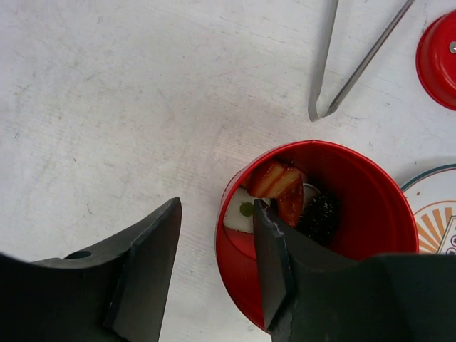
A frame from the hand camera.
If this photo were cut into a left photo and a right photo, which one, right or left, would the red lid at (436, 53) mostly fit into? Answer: right
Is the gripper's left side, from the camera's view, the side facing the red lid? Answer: no
